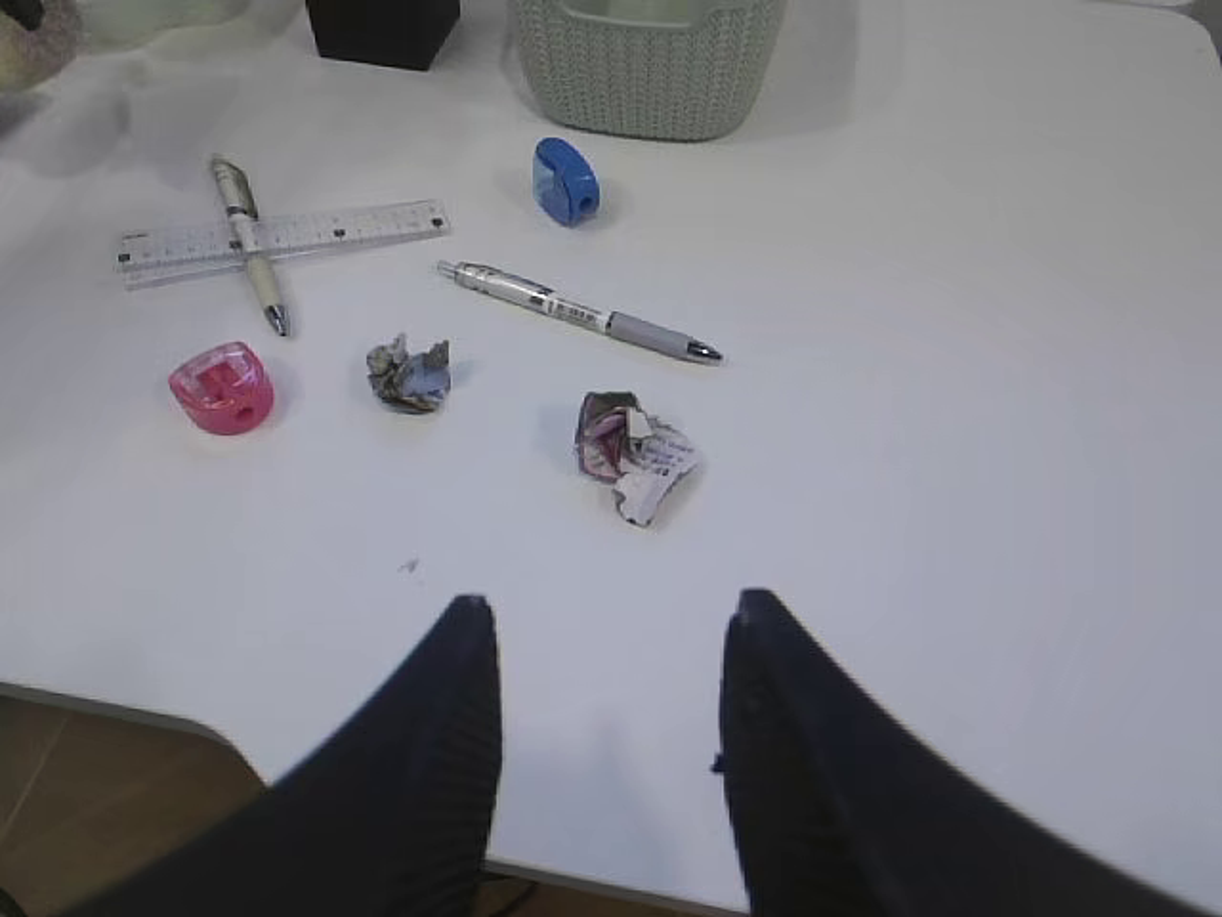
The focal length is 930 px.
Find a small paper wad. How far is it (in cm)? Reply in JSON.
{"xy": [631, 449], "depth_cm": 38.9}
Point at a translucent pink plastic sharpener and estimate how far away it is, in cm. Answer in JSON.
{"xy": [222, 386], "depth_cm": 40.8}
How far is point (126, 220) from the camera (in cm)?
49.7
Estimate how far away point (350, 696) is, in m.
0.341
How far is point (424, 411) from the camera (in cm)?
41.9
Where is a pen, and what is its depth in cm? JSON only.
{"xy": [482, 277], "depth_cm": 46.0}
